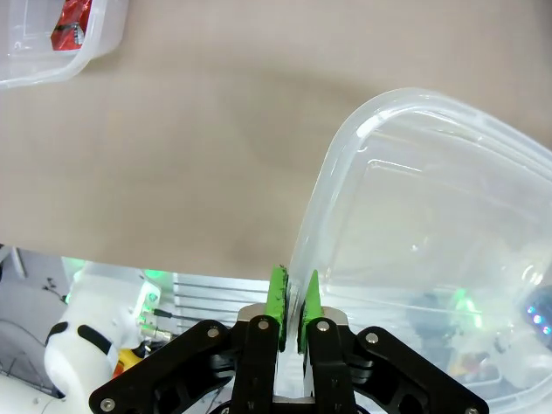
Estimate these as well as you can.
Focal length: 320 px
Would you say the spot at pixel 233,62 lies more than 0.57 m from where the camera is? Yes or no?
No.
